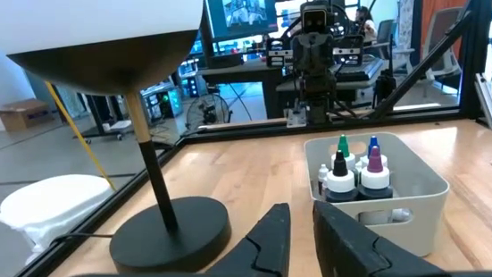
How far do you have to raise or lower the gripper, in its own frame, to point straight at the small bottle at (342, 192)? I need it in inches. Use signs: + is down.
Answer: +3.0
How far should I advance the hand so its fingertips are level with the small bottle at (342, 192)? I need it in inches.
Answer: 6.5
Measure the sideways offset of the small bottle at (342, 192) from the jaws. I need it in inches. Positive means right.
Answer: +2.3
